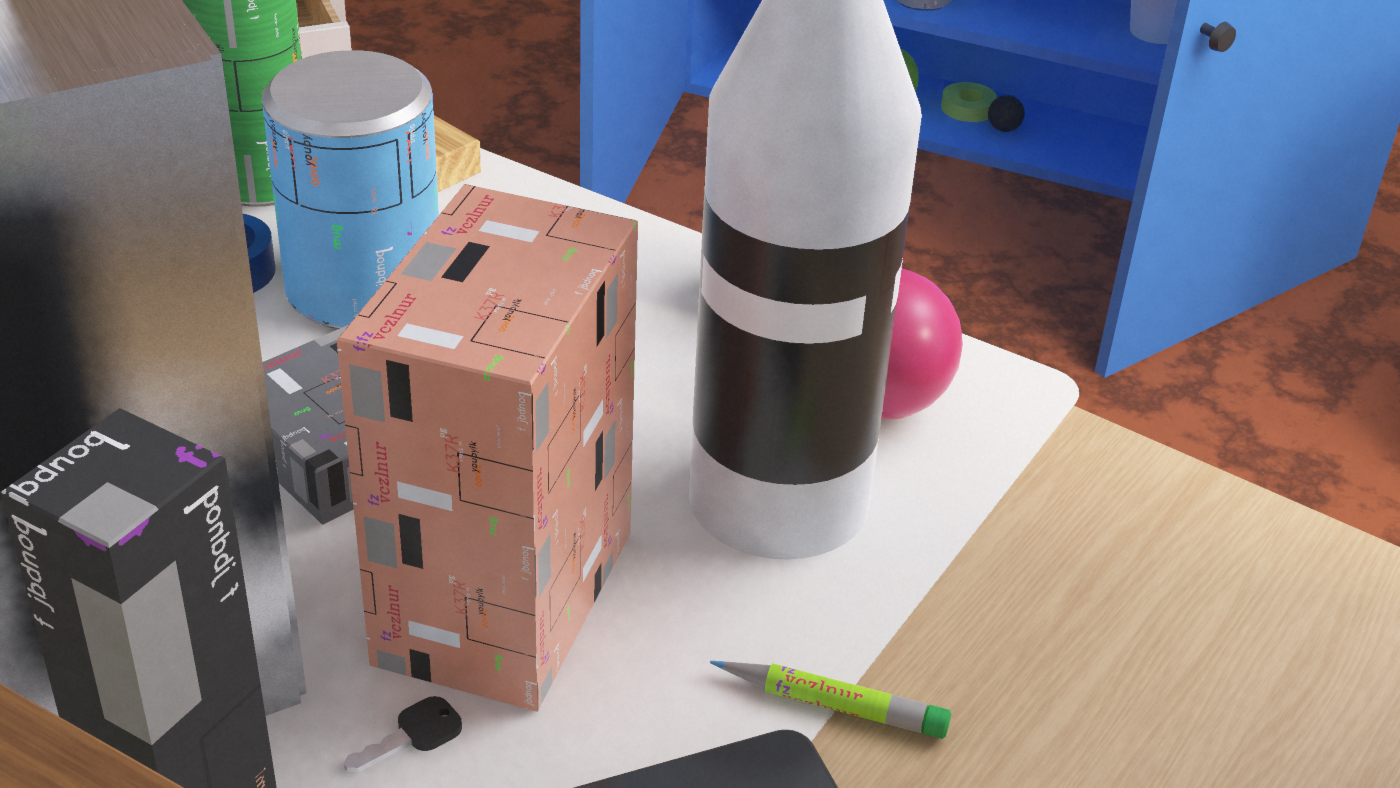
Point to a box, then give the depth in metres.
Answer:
[492,440], 0.590 metres

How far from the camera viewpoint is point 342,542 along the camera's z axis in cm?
73.1

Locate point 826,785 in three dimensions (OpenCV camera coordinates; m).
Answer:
(0.044, 0.136, 0.633)

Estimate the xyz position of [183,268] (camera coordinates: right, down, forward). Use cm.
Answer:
(-15.2, -3.7, 53.5)

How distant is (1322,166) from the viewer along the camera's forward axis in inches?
76.27

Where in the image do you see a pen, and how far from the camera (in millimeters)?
[843,697], 664 millimeters

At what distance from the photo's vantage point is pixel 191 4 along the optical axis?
0.86 metres

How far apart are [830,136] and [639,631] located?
0.21 metres

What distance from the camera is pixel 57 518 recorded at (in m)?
0.46

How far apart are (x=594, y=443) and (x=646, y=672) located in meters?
0.09

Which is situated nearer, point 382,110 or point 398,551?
point 398,551

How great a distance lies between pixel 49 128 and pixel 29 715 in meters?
0.17

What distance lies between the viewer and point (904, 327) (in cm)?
76.3

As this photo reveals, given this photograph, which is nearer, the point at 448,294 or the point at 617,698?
the point at 448,294

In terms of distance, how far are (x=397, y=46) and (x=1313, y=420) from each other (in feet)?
4.15

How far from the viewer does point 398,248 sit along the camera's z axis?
819mm

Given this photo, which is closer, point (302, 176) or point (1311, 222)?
point (302, 176)

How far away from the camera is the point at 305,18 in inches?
80.82

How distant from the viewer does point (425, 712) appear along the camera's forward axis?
658mm
